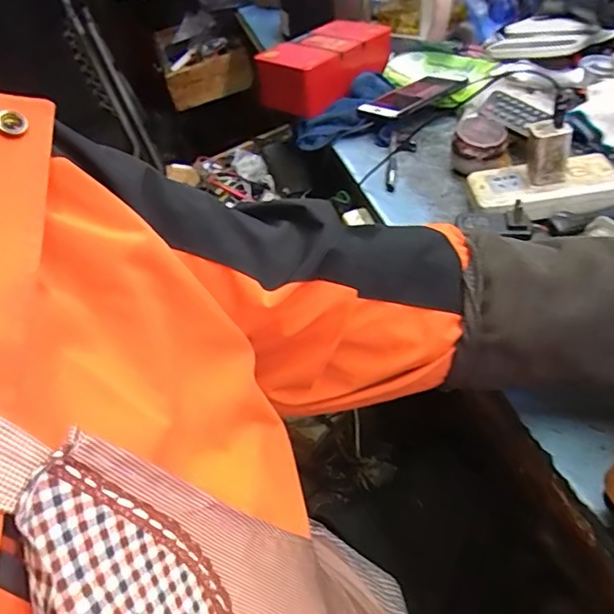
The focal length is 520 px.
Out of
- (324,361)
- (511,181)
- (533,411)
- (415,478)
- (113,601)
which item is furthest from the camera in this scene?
(415,478)

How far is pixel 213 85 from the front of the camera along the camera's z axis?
1436 mm

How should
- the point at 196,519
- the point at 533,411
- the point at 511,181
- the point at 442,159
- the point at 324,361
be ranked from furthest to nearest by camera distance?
the point at 442,159 > the point at 511,181 > the point at 533,411 > the point at 324,361 > the point at 196,519

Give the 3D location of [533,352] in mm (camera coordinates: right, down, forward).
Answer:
(145, 29, 335)

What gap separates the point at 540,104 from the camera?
0.703 metres

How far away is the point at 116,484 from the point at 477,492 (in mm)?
1081

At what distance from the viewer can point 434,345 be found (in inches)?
13.18

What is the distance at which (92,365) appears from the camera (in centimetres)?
20.1

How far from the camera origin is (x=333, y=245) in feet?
0.972

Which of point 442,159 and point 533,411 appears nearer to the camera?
point 533,411

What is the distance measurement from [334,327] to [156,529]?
6.09 inches

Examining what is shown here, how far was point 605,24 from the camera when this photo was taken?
77.6 cm

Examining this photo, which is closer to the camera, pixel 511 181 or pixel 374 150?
pixel 511 181

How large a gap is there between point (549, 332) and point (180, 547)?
253 mm

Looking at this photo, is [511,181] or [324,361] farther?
[511,181]

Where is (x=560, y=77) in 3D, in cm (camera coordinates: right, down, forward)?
(36.9, -33.5, 76.3)

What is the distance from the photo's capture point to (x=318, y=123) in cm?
81.0

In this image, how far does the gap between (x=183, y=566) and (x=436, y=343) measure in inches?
8.14

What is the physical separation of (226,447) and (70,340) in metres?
0.100

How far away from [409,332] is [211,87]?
1.313m

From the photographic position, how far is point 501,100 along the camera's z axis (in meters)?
0.691

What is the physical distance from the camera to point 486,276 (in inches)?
13.22

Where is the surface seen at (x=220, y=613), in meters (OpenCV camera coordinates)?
(-0.032, 0.112, 0.192)
